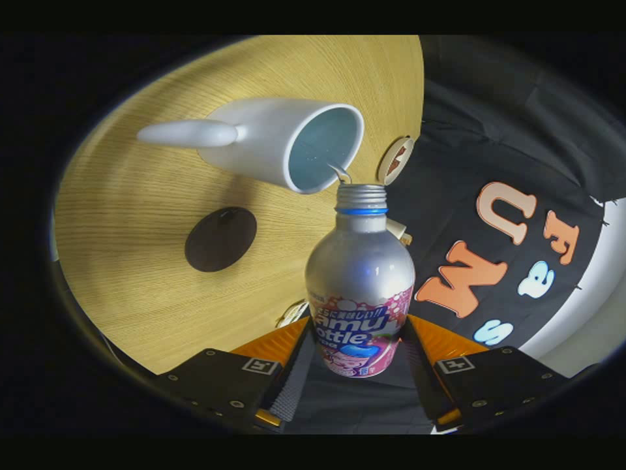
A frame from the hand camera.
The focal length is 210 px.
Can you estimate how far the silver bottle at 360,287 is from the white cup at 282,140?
roughly 88 millimetres

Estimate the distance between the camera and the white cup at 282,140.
roughly 89 millimetres

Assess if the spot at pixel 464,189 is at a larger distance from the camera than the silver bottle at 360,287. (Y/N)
Y

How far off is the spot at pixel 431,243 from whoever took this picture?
roughly 613 millimetres

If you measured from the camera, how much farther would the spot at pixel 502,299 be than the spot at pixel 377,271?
roughly 404 millimetres

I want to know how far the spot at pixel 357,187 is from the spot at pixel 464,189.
roughly 669 millimetres

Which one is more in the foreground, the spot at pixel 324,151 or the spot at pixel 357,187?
the spot at pixel 357,187

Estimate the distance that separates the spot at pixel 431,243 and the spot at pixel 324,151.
roughly 610 millimetres

